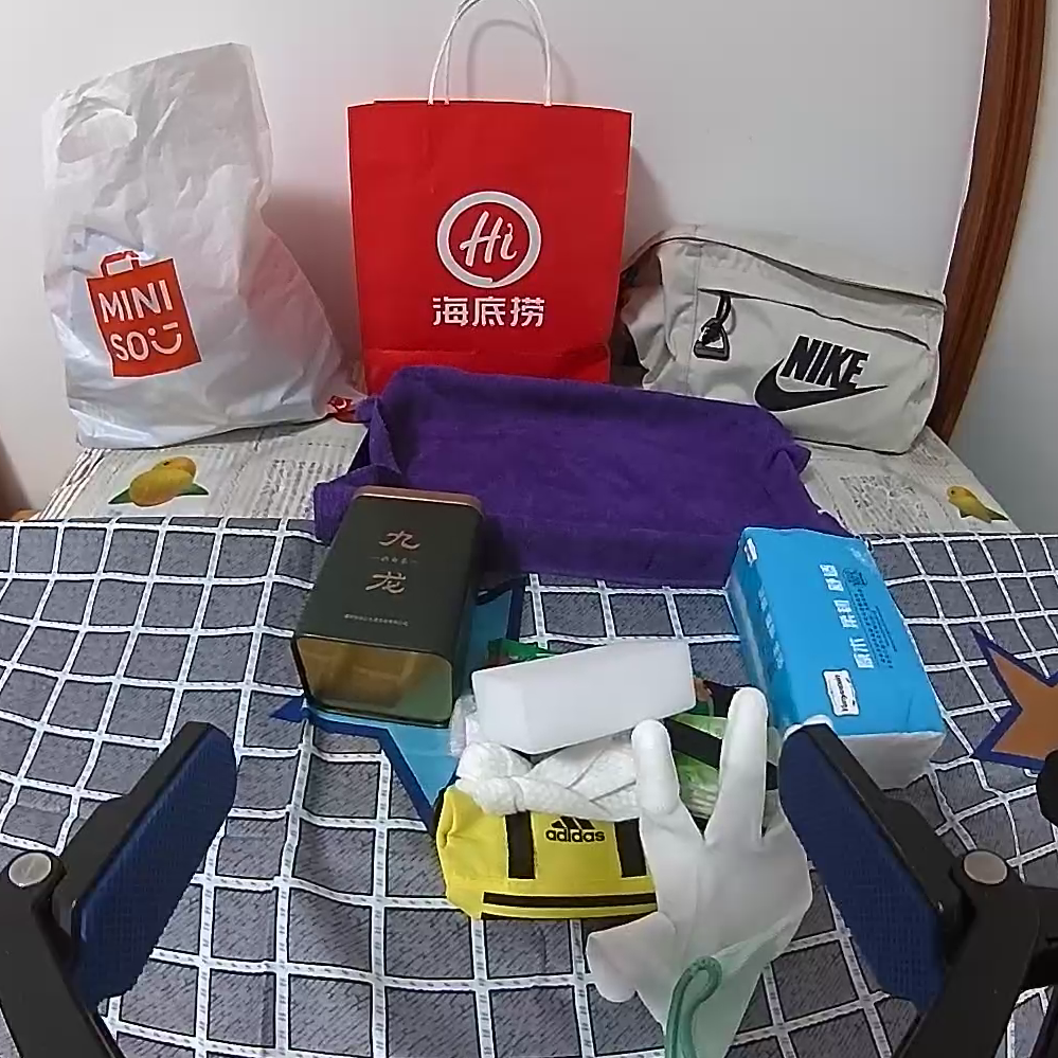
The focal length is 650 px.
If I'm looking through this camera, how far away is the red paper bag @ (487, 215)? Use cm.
Its depth is about 48 centimetres.
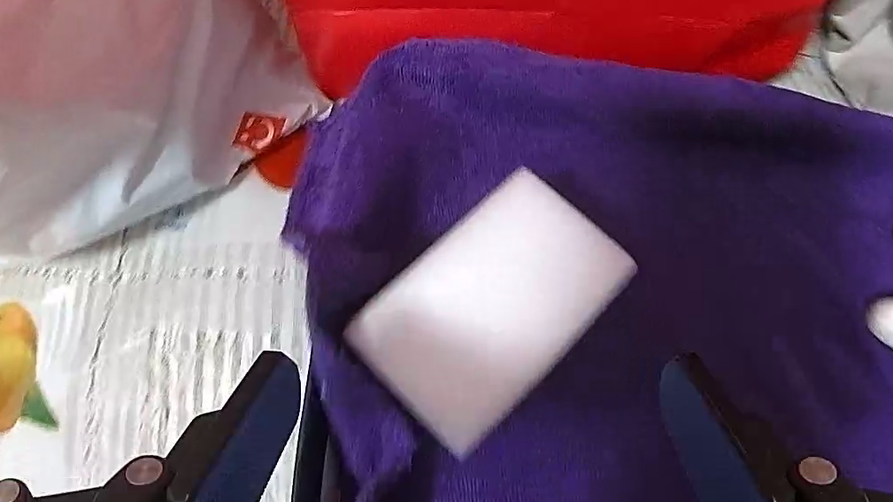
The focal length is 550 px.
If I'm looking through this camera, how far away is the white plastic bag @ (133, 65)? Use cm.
Its depth is about 15 centimetres.
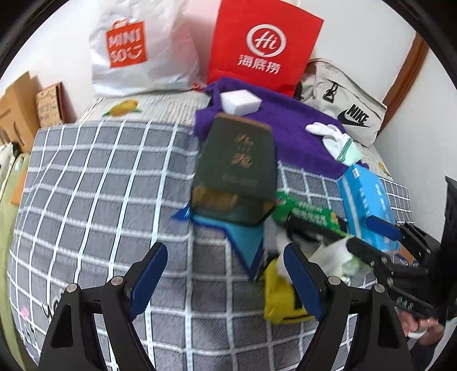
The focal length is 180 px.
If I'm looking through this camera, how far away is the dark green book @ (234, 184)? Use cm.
Its depth is about 15 centimetres.
